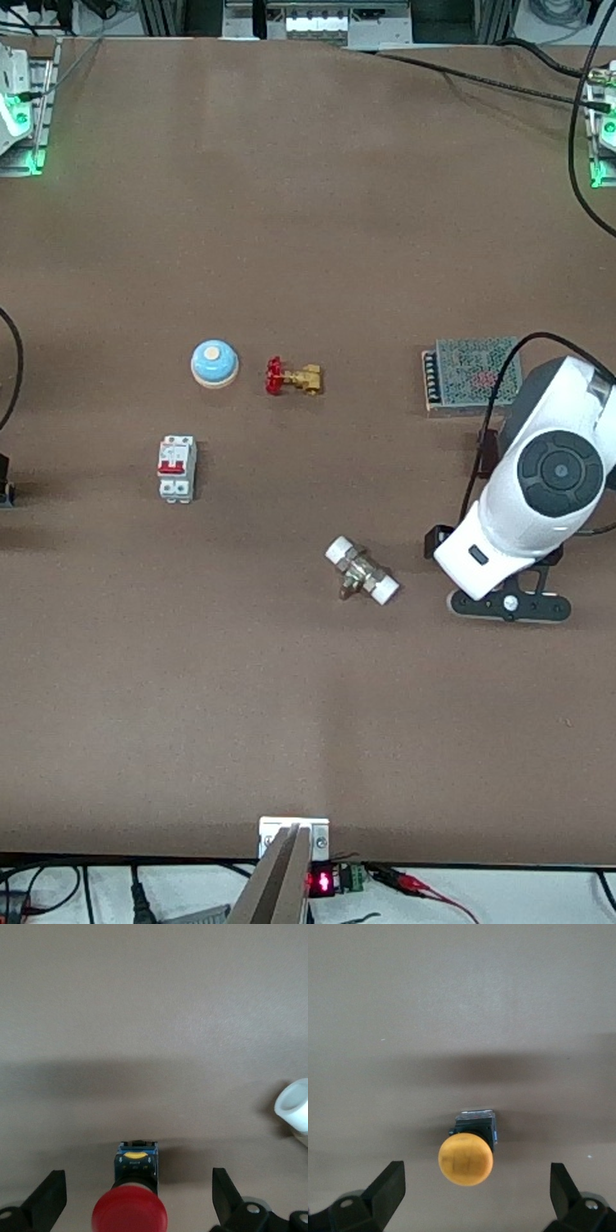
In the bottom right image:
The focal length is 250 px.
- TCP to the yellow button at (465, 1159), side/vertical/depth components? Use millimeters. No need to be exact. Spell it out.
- Left: ten millimetres, up: five millimetres, forward: five millimetres
